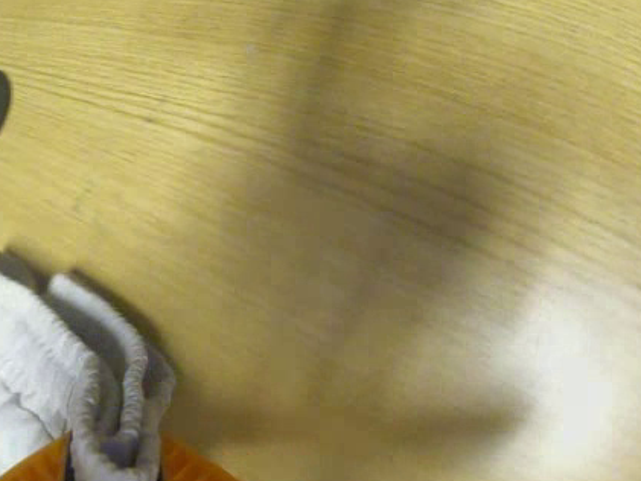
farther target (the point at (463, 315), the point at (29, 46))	the point at (29, 46)
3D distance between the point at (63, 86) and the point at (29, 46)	53mm
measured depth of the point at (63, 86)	215mm
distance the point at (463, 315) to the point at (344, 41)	123mm
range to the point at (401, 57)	177mm
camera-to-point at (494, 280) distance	160mm
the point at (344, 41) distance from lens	184mm
